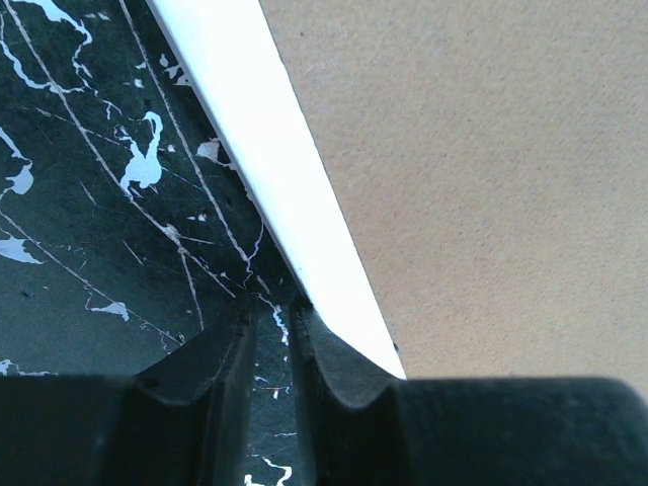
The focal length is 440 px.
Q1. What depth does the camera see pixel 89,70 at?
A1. Around 96 millimetres.

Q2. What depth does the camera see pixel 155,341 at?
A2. Around 141 millimetres.

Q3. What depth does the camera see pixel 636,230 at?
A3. Around 182 millimetres.

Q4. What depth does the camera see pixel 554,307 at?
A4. Around 186 millimetres.

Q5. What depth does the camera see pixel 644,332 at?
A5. Around 228 millimetres.

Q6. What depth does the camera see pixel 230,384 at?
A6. Around 81 millimetres.

